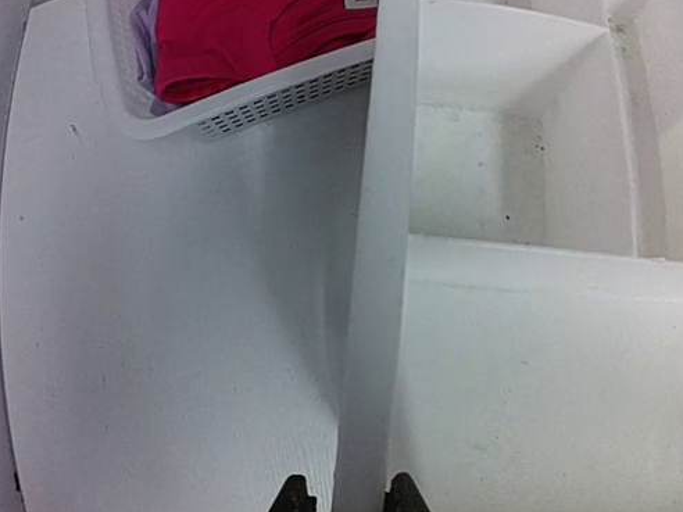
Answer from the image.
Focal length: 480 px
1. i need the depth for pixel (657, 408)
The photo places pixel (657, 408) at a depth of 5.8 in.
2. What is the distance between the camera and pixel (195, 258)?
The z-distance from the camera to pixel (195, 258) is 14.1 in.
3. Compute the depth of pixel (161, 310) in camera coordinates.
From the lens, pixel (161, 310) is about 13.8 in away.
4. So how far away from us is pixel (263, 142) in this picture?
The depth of pixel (263, 142) is 14.6 in.
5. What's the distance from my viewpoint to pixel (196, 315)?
Measured from the camera, pixel (196, 315) is 13.8 in away.
